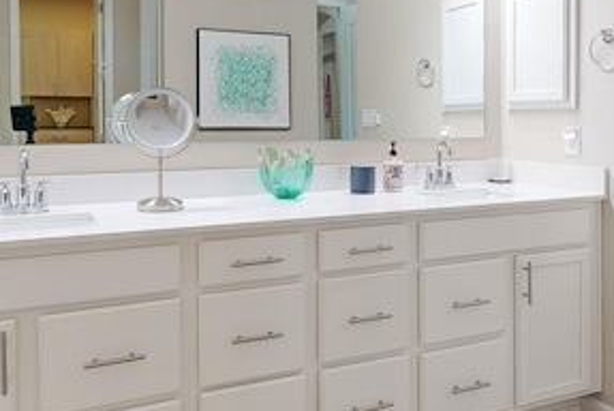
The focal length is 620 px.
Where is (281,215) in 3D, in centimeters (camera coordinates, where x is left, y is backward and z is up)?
(8, -187, -2)

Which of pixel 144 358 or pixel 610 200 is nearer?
pixel 144 358

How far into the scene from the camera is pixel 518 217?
87.2 inches

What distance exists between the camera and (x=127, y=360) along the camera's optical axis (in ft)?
5.40

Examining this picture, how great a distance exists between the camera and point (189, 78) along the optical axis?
85.9 inches

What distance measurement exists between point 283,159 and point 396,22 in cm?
85

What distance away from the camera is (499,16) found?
2788mm

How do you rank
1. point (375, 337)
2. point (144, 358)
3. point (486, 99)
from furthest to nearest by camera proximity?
point (486, 99)
point (375, 337)
point (144, 358)

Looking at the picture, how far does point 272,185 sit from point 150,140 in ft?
1.49

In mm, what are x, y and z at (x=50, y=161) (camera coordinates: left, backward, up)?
(844, -2030, 149)

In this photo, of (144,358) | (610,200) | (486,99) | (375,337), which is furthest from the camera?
(486,99)

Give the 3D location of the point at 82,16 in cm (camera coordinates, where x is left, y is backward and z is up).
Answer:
(76, -203, 64)

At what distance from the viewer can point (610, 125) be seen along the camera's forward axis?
7.63 ft

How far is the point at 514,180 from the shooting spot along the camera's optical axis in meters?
2.78

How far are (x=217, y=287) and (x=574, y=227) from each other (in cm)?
137

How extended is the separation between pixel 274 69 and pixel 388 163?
0.59 metres

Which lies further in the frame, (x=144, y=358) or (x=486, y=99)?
(x=486, y=99)

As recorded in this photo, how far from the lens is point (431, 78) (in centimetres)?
268

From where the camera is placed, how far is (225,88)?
226 cm

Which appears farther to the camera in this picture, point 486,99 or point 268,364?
point 486,99

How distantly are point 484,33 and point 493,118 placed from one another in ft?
1.28

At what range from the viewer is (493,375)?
7.32ft

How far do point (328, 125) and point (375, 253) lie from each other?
27.5 inches
